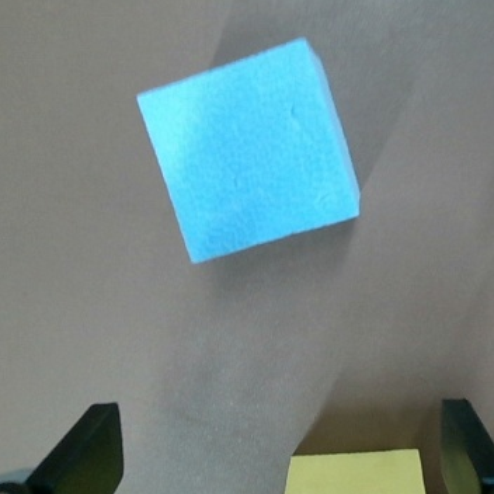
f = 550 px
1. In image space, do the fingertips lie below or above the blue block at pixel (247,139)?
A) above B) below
B) below
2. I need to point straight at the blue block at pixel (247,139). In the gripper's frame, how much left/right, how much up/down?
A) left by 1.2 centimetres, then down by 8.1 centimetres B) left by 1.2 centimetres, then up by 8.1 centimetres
B) left by 1.2 centimetres, then up by 8.1 centimetres
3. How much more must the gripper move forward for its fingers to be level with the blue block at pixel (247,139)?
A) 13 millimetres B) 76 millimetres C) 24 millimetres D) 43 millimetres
C) 24 millimetres
